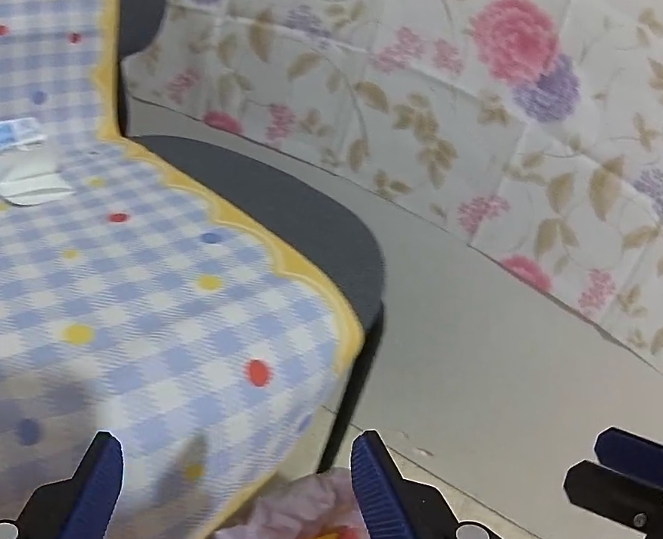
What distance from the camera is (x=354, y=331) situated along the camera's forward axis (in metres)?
0.304

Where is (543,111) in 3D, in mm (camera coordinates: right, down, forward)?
(267, -196, 511)

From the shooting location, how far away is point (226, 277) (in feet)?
0.954

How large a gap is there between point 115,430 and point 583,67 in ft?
1.939

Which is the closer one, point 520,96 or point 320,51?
point 520,96

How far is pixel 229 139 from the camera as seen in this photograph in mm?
714

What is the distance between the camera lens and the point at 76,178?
14.29 inches

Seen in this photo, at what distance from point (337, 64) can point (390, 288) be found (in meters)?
0.329

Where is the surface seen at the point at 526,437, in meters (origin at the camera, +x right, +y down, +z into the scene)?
(0.328, 0.256, 0.677)

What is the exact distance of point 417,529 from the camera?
2.95 inches

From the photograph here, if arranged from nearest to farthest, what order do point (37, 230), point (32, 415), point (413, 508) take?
point (413, 508)
point (32, 415)
point (37, 230)

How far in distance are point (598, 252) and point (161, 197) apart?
20.52 inches

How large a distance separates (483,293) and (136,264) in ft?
1.615

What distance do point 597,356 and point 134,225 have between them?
0.607m

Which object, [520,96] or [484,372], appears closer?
[520,96]

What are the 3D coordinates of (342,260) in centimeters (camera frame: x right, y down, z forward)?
(0.8, -0.7, 35.3)

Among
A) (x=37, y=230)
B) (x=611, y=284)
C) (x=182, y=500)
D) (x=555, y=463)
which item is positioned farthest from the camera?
(x=555, y=463)

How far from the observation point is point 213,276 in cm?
28.7

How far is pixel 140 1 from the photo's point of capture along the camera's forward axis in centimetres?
43.2

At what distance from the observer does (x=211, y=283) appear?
0.919 feet

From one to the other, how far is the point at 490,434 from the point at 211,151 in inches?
23.54

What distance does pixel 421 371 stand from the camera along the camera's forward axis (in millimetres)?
724

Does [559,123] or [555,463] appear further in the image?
[555,463]
